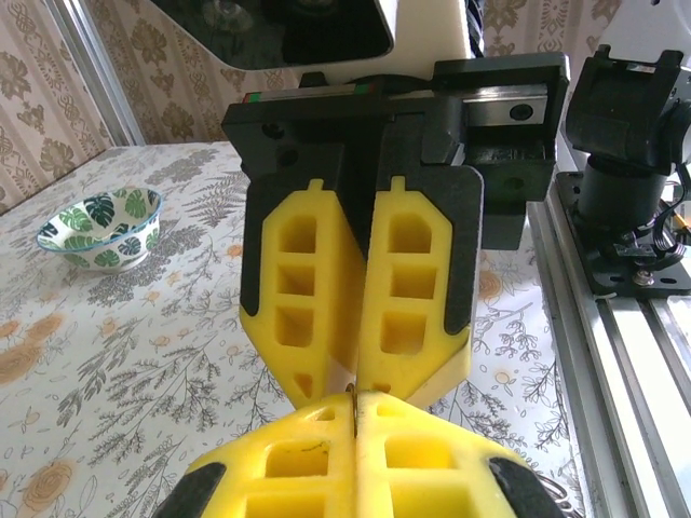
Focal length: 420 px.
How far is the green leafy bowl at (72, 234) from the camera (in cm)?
41.6
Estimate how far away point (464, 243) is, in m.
0.10
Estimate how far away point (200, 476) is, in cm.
6.1
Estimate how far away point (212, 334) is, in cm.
35.1
